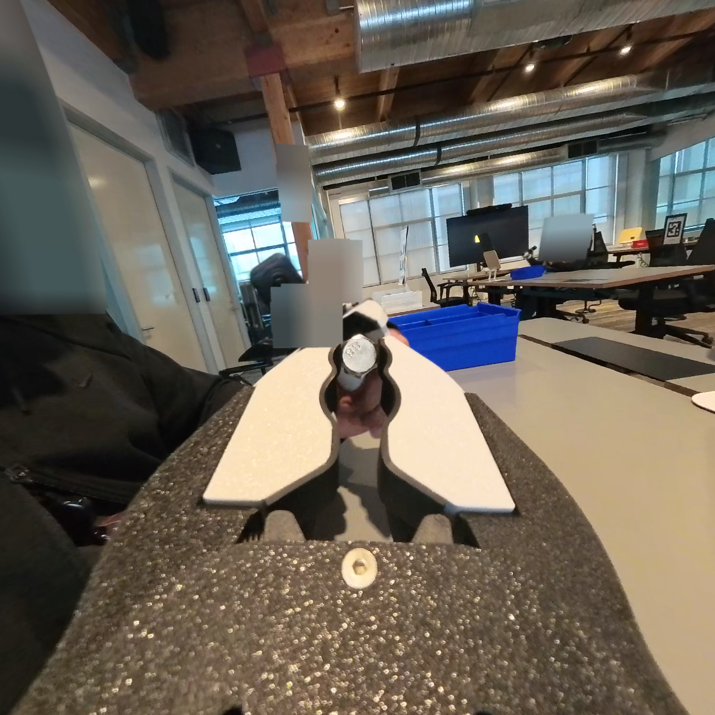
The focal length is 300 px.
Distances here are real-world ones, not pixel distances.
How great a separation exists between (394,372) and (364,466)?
27.9cm

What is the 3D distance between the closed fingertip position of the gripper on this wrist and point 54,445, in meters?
0.246

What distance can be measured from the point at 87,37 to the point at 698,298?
4946 mm

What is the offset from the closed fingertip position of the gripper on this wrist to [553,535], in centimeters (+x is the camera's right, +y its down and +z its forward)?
(3.8, 4.4, -8.6)

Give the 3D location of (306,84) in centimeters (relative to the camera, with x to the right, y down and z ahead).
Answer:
(-62.2, -334.0, 366.8)

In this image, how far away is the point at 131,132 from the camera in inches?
101.20

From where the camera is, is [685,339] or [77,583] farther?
[685,339]

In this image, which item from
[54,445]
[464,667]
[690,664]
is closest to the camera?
[464,667]

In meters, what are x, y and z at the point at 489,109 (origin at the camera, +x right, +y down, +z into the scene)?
(1.778, -3.339, 4.041)

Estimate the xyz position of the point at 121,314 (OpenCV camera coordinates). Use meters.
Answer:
(-1.711, -0.315, 2.176)

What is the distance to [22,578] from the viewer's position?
0.164 metres

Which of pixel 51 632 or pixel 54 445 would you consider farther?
pixel 54 445

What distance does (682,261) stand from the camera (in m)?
3.379

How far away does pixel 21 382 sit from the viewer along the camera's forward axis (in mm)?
227

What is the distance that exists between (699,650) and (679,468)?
0.171 m

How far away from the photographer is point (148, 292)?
2.582 meters

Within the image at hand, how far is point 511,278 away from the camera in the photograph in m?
3.539

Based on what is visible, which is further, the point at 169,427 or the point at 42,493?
the point at 169,427

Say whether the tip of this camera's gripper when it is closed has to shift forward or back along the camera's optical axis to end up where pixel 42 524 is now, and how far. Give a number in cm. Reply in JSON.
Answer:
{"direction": "forward", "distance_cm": 3.6}

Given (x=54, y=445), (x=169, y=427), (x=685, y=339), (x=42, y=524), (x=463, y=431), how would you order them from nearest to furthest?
1. (x=463, y=431)
2. (x=42, y=524)
3. (x=54, y=445)
4. (x=169, y=427)
5. (x=685, y=339)

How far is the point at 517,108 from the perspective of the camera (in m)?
4.045

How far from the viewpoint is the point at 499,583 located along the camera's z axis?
0.047 m

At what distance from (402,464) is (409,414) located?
0.055ft

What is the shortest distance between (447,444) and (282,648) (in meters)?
0.050

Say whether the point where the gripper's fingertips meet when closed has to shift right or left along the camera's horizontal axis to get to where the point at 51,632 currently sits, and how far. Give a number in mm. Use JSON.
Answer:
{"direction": "left", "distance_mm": 168}

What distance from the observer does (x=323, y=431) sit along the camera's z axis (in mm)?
78
